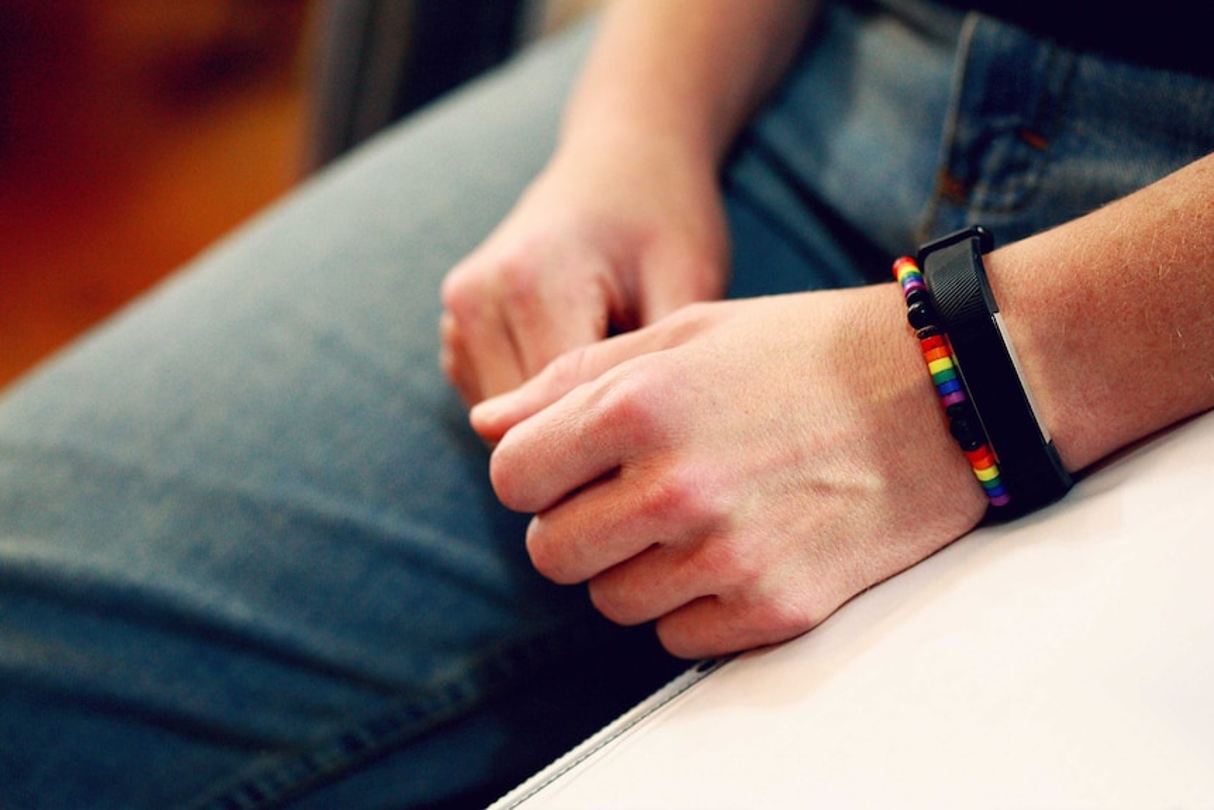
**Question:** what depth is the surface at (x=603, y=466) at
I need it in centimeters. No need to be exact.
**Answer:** 29

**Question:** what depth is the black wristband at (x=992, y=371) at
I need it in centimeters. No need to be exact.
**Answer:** 26

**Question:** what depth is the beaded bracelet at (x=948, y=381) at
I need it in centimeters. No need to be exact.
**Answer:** 27

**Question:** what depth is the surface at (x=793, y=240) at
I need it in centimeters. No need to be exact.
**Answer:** 41

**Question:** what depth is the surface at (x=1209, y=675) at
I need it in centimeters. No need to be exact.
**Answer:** 23

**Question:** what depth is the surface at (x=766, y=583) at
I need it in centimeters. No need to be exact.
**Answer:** 28

